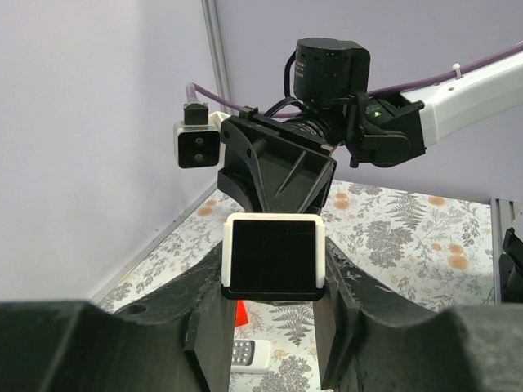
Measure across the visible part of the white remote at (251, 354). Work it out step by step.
Real size ≈ 5.0 cm
Opposite edges: (251, 340), (251, 372)
Size in the image = 372 - 340 = 32 px
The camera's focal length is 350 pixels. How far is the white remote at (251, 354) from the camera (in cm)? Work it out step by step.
Depth = focal length * real size / size in the image = 350 * 5.0 / 32 = 54.7 cm
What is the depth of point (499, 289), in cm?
64.4
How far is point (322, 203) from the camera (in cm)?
30.4
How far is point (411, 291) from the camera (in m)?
0.66
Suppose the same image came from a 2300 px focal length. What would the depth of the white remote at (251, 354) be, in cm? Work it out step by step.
Depth = focal length * real size / size in the image = 2300 * 5.0 / 32 = 359.4 cm
